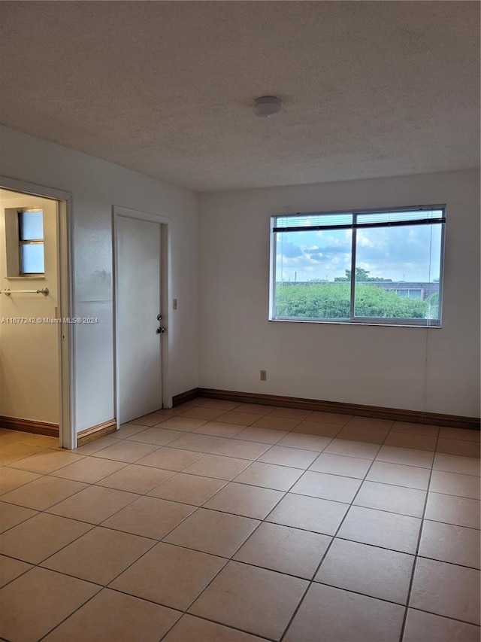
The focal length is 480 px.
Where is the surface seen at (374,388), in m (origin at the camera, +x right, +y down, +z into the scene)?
(1.34, 0.67, 4.79)

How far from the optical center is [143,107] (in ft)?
9.32

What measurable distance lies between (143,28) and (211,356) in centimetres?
396

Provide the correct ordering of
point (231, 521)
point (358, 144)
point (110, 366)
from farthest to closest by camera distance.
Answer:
point (110, 366) > point (358, 144) > point (231, 521)

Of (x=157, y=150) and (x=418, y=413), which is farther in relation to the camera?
(x=418, y=413)

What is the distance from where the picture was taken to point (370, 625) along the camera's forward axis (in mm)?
1862

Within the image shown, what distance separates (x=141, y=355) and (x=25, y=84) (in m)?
2.76

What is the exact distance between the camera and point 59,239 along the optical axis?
3754mm

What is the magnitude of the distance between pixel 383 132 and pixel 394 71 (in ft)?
3.17

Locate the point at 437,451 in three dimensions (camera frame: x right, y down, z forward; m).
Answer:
(1.56, 1.03, 3.82)

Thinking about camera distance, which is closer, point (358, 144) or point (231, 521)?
point (231, 521)

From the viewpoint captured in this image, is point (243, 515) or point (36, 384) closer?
point (243, 515)

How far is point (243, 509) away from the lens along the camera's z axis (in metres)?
2.80

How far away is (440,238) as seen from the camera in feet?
14.8

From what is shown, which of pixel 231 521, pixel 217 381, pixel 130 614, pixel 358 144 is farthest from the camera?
pixel 217 381

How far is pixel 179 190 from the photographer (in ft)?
16.9

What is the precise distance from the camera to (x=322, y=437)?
4.17 meters

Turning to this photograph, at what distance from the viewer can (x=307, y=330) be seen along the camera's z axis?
5066 millimetres

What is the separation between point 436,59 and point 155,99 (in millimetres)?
1477

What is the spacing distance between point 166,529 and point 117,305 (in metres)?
2.26

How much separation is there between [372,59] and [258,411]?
3583 millimetres

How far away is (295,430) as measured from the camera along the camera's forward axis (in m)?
4.40

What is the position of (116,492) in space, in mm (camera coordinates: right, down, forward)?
(-778, 1078, 3025)
